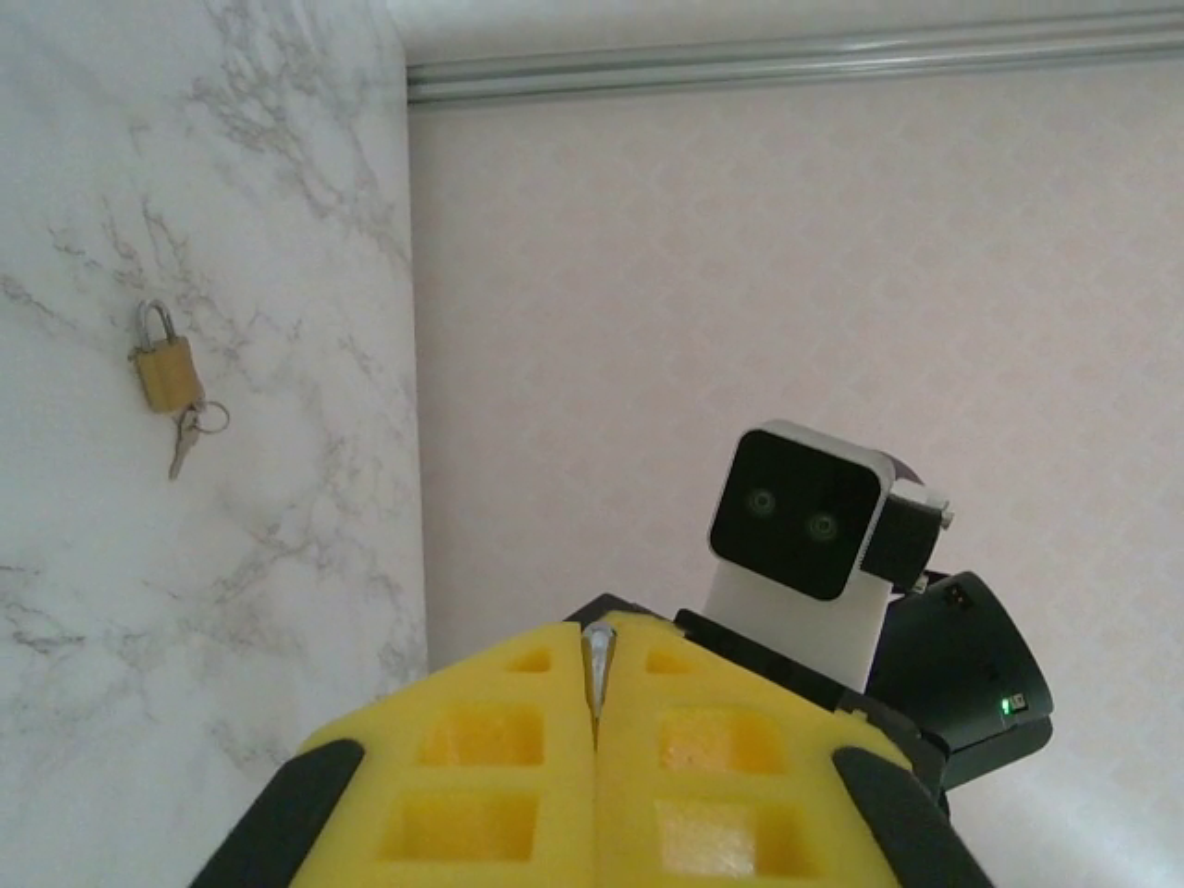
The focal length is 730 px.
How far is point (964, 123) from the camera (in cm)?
76.0
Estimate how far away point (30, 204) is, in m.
0.23
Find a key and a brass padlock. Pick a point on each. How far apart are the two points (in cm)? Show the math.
Key: at (191, 420), depth: about 30.8 cm
Brass padlock: at (167, 369), depth: about 27.9 cm
Gap in the image plane: about 2.0 cm
Depth gap = 30.8 - 27.9 = 2.9 cm
Straight-line distance = sqrt(gap in the image plane^2 + depth gap^2) = sqrt(2.0^2 + 2.9^2) = 3.5 cm
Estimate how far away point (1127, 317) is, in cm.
74.2
